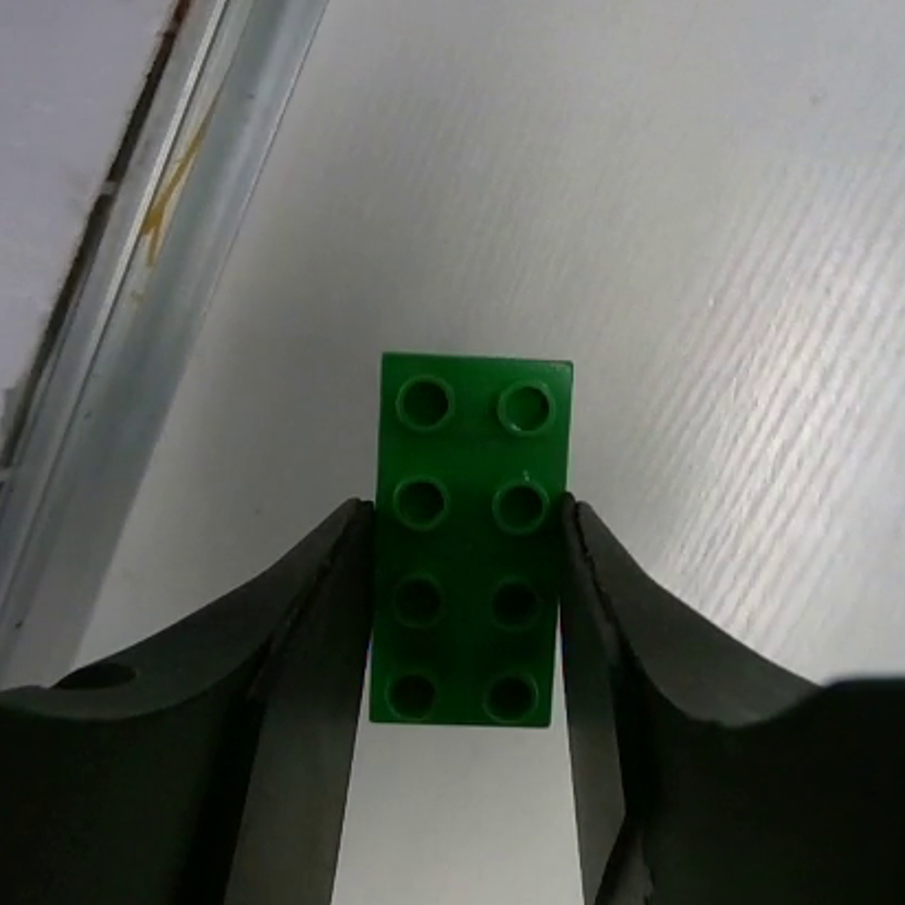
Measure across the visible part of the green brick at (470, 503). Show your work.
True size ≈ 6.1 cm
Edge pixels: (460, 726), (477, 359)
Size in pixels = sqrt((477 - 460)^2 + (726 - 359)^2) = 367 px
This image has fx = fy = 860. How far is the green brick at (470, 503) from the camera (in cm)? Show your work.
Depth = focal length * true size / size in pixels = 860 * 6.1 / 367 = 14.3 cm
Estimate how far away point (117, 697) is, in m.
0.065
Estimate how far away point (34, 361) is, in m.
0.251
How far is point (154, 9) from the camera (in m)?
0.238
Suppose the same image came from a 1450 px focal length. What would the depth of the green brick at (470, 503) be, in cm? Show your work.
Depth = focal length * true size / size in pixels = 1450 * 6.1 / 367 = 24.1 cm
